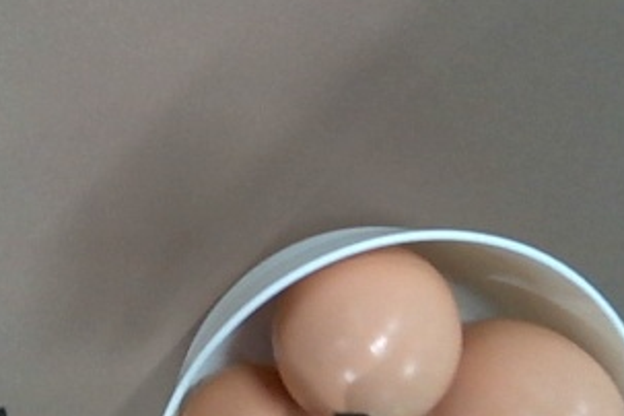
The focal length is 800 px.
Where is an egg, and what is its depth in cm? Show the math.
Pixel: (367, 330)
Opposite edges: (280, 375), (457, 315)
Size in the image = √((457 - 280)² + (375 - 315)²) = 187 px
Actual size ≈ 4.1 cm
Depth = focal length × actual size / size in the image = 800 × 4.1 / 187 = 17.5 cm
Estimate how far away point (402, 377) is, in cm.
16.7
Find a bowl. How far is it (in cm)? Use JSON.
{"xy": [499, 276], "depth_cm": 19.4}
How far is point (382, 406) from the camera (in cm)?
16.8
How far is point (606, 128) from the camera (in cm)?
21.5
